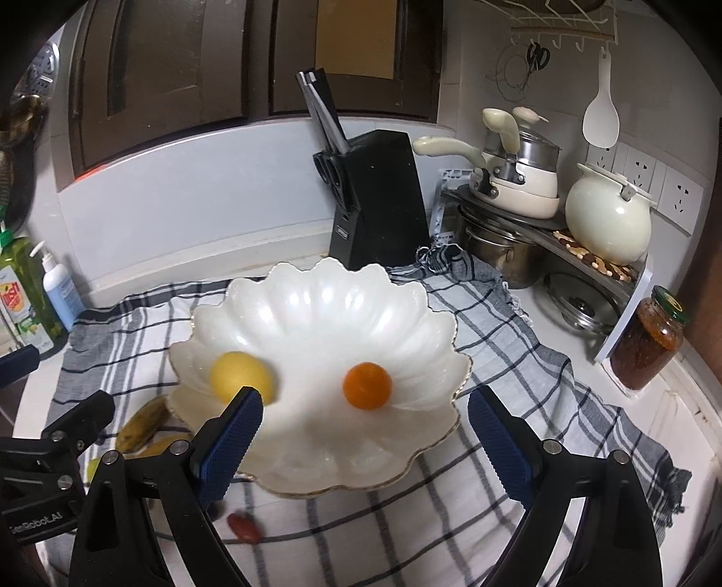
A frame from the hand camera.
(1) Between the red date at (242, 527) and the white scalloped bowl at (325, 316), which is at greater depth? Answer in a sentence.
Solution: Of the two, the red date at (242, 527) and the white scalloped bowl at (325, 316), the farther is the white scalloped bowl.
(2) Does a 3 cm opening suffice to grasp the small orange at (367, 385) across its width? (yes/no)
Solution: no
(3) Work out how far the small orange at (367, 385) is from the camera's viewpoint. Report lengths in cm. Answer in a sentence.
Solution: The distance between the camera and the small orange at (367, 385) comes out to 24.7 cm.
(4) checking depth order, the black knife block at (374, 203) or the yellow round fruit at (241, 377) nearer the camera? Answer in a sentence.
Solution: Weighing the black knife block at (374, 203) against the yellow round fruit at (241, 377) for camera distance, the nearer is the yellow round fruit.
